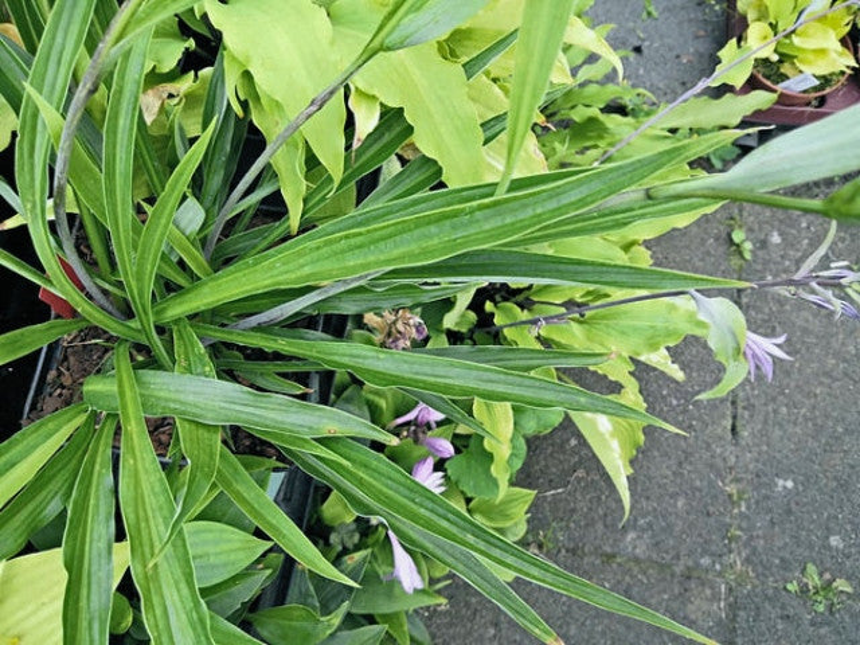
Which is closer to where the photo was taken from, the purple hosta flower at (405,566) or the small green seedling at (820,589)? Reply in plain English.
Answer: That would be the purple hosta flower.
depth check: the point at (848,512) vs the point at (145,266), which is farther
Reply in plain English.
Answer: I'd go with the point at (848,512).
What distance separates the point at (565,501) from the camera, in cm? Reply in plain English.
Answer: 102 cm or so.
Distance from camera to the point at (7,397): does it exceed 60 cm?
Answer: yes
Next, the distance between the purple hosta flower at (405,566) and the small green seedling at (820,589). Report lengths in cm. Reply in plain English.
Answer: Straight line: 41 cm.
